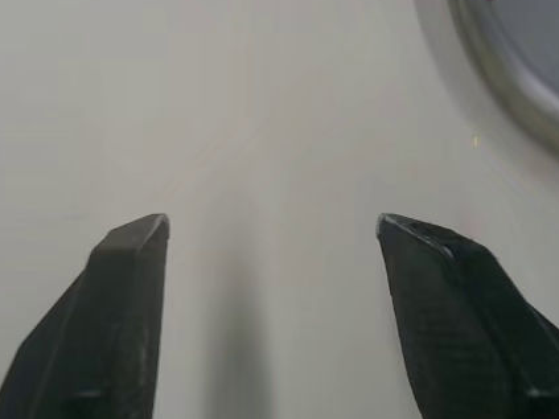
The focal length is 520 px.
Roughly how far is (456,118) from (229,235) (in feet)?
0.29

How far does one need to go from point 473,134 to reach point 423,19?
54 millimetres

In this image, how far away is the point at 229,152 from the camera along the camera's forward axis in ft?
0.57

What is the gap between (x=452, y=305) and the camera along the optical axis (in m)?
0.07

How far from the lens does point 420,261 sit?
0.278ft

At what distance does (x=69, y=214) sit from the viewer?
0.16 metres

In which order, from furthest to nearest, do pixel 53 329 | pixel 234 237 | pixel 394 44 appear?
1. pixel 394 44
2. pixel 234 237
3. pixel 53 329

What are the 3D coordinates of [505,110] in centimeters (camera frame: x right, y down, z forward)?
(7.7, -3.4, 18.5)

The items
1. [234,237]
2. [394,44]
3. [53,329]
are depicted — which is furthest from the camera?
[394,44]

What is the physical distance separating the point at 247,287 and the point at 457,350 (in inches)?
3.41

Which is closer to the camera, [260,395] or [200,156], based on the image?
[260,395]

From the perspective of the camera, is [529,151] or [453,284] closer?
[453,284]

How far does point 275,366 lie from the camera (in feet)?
0.47

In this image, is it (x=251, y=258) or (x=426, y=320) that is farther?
(x=251, y=258)

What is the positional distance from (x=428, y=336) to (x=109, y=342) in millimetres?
47

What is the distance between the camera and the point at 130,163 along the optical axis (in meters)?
0.17

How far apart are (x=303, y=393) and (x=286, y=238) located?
0.146ft

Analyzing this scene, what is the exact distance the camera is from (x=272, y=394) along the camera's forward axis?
13.8 cm

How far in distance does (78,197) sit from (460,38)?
151 mm

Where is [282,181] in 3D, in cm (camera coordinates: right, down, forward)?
(0.1, -0.9, 16.9)

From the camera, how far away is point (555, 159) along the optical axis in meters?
0.18

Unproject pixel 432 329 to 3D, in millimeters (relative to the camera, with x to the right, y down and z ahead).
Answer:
(22, 18, 80)

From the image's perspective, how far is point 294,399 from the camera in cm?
13.8
